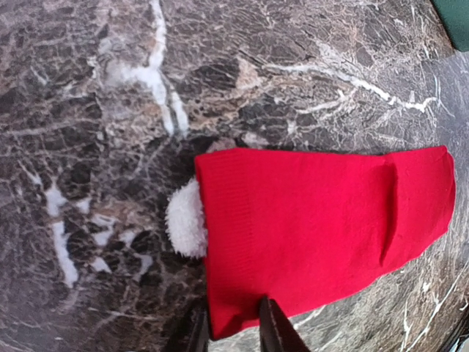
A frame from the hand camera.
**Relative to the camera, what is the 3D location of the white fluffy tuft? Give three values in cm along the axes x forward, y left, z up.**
(9.2, 1.6, -1.3)

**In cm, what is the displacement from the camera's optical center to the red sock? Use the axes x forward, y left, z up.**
(10.7, -3.5, -2.3)

